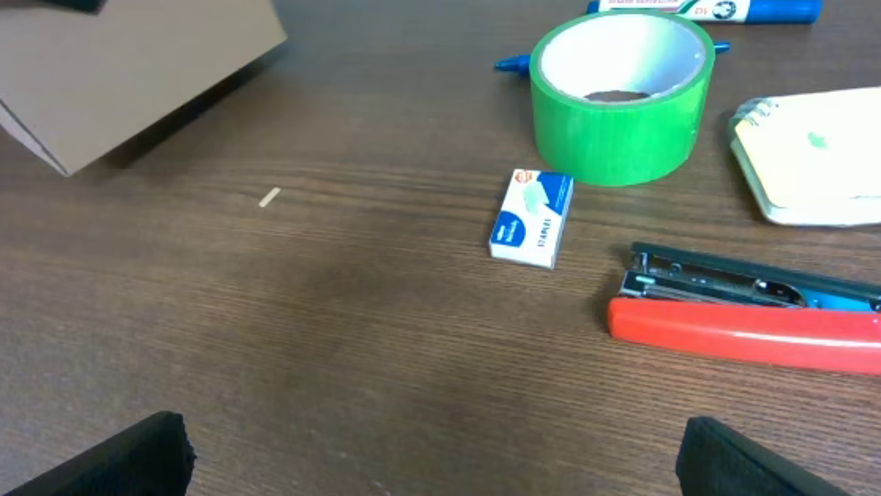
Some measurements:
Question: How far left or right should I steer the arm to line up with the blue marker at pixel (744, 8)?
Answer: Right: 7.7 inches.

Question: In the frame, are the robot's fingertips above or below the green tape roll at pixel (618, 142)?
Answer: Below.

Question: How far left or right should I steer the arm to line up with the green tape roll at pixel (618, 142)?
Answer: Right: 3.5 inches.

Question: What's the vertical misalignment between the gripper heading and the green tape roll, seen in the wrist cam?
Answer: Up: 0.6 inches.

